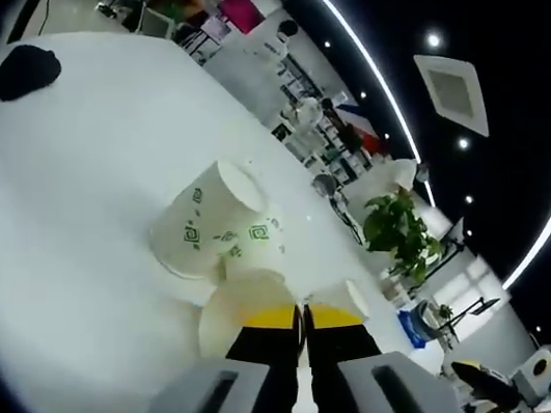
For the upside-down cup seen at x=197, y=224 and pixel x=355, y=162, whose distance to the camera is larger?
Pixel x=355, y=162, by depth.
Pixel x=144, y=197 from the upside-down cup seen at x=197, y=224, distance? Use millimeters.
Straight line: 83 mm.
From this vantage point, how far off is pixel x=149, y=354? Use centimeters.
It's roughly 9.6 cm from the lens.
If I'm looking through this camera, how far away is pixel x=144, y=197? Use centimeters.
I'd estimate 18.0 cm.
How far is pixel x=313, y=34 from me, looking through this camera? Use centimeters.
396.4 cm from the camera.
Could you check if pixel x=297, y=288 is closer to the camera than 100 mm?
no
